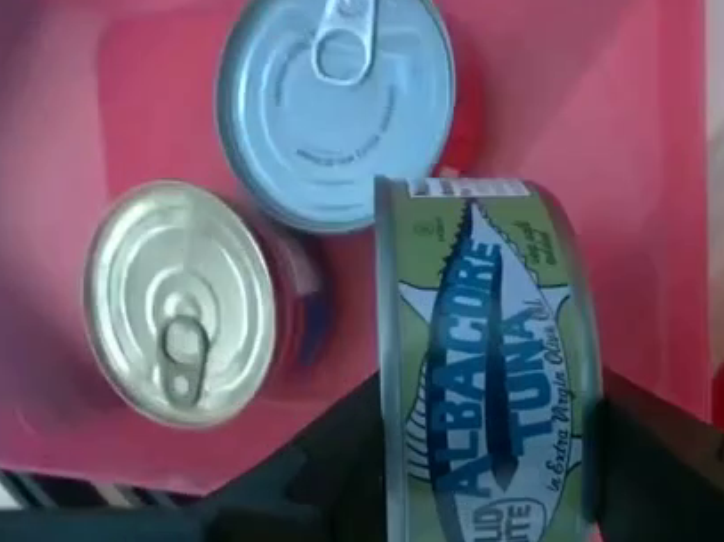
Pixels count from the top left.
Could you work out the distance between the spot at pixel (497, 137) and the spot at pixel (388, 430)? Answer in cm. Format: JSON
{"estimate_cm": 14.1}
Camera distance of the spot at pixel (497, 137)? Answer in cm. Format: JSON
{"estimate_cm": 19.7}
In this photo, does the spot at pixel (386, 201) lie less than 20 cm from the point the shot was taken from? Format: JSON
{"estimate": true}
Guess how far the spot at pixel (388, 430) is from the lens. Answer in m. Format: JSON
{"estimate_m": 0.081}
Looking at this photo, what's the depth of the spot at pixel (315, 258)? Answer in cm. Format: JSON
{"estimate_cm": 21.8}
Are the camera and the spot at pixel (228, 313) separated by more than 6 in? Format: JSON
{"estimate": true}
